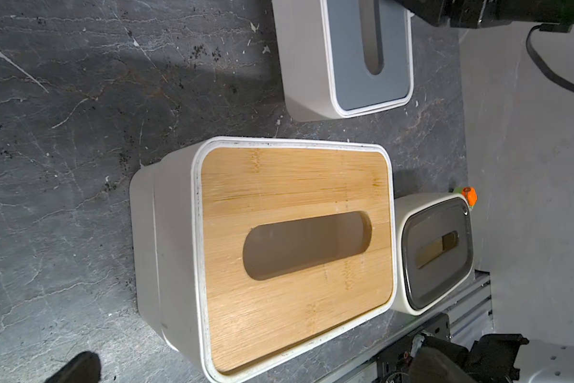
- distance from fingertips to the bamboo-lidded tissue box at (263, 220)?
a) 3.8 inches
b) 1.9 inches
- a
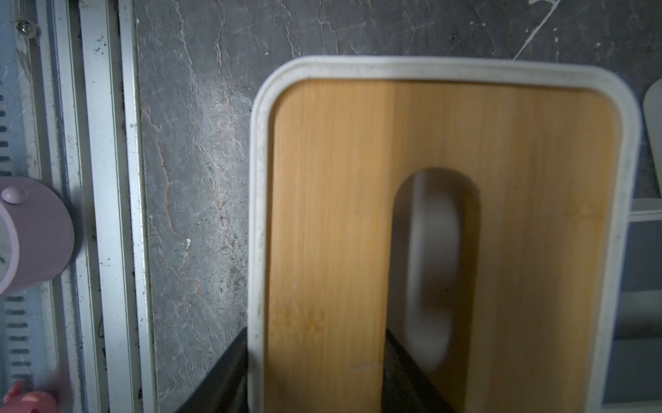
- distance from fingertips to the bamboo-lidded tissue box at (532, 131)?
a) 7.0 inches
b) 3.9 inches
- b
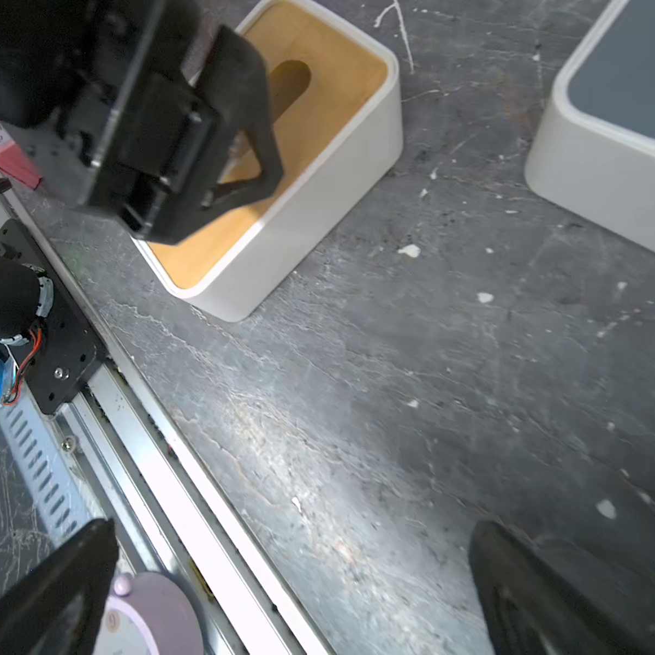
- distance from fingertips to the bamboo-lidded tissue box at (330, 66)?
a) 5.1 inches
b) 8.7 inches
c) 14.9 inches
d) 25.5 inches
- b
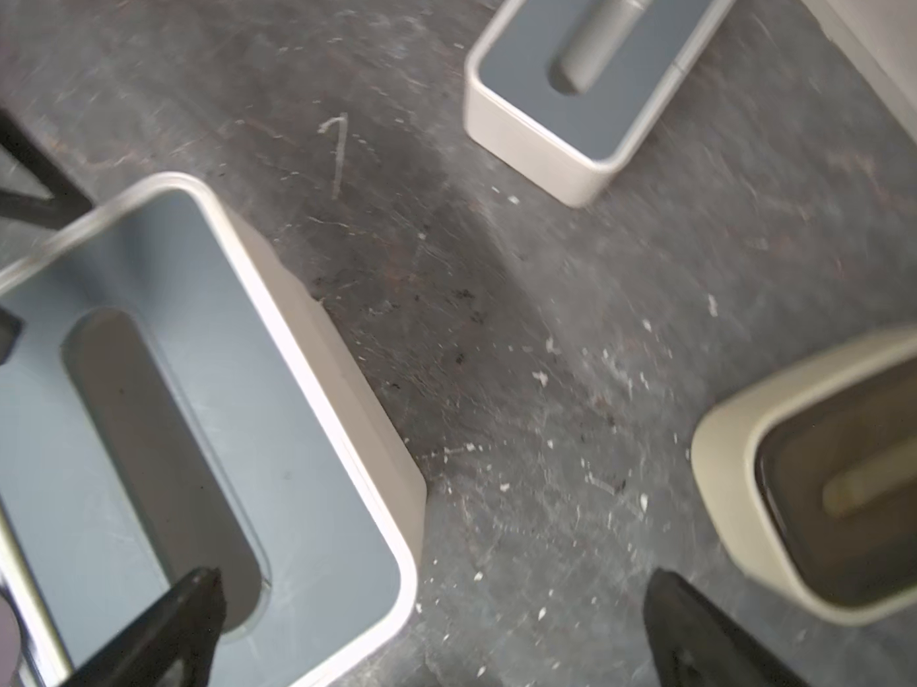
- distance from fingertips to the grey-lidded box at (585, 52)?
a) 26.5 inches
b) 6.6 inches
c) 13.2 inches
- c
